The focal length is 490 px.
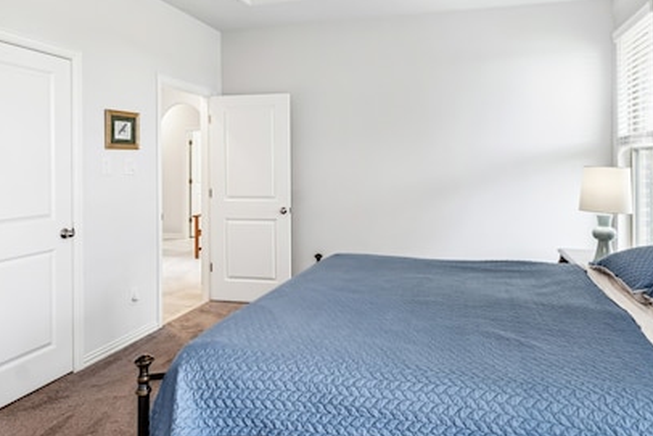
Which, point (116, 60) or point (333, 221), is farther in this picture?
point (333, 221)

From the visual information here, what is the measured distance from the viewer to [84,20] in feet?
10.5

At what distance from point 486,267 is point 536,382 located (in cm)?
146

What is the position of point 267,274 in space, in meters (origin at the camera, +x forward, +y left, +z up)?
(4.77, 0.56, -0.53)

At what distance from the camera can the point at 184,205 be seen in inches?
364

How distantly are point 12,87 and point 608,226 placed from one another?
3.95 meters

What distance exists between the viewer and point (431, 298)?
2.18 metres

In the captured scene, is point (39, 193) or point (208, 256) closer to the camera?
point (39, 193)

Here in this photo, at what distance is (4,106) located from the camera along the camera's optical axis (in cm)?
270

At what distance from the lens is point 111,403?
9.33 ft

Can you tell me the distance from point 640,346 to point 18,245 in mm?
3054

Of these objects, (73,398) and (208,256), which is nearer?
(73,398)

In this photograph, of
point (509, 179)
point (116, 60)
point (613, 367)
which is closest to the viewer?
point (613, 367)

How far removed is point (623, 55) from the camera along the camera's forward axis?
370cm

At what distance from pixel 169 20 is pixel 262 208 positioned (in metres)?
1.87

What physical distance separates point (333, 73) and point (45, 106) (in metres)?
2.52

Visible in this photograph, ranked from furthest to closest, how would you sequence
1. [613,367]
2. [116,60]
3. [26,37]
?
[116,60], [26,37], [613,367]

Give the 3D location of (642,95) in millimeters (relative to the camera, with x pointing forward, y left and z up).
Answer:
(3363, -2211, 860)

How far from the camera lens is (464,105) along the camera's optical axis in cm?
430

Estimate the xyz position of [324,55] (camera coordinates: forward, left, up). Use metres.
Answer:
(4.60, 0.02, 1.57)

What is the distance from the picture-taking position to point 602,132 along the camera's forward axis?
402 cm

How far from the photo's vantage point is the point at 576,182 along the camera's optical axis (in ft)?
13.5

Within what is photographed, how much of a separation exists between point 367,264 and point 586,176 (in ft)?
5.43
